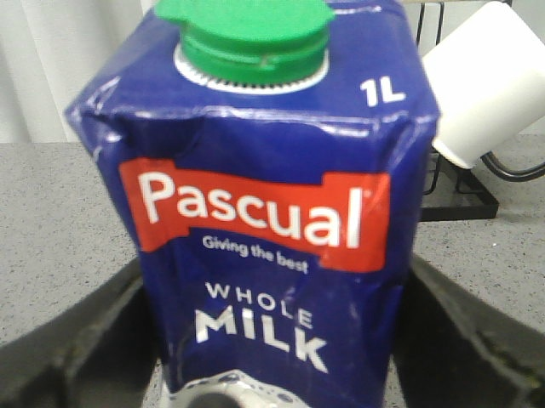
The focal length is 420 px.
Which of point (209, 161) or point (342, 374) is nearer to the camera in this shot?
point (209, 161)

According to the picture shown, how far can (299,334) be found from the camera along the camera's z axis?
0.09 meters

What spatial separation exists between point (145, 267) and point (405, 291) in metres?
0.06

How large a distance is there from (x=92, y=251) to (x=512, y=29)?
0.34 m

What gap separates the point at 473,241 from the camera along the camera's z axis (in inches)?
13.22

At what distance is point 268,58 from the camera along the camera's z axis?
6.6 centimetres

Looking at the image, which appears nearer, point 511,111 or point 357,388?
point 357,388

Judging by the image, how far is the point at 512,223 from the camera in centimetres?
35.5

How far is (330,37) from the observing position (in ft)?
0.26

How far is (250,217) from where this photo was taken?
0.07m

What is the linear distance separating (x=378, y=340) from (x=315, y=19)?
6.5 cm

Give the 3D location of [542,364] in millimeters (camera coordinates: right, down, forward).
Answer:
(41, 27, 64)

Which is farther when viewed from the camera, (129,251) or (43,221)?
(43,221)

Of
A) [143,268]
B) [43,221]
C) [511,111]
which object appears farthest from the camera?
[43,221]

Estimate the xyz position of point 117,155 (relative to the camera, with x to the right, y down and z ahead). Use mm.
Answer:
(-26, -5, 69)

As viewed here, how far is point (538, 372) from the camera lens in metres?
0.06

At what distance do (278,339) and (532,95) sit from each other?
258 millimetres

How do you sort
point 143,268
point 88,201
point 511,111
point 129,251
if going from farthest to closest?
point 88,201, point 129,251, point 511,111, point 143,268

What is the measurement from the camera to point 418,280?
9.2 cm

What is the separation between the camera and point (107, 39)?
471mm

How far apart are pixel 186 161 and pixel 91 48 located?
46.1 cm

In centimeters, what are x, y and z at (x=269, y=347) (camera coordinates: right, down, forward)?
(-0.1, 3.8, 9.7)

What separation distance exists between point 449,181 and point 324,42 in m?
0.36
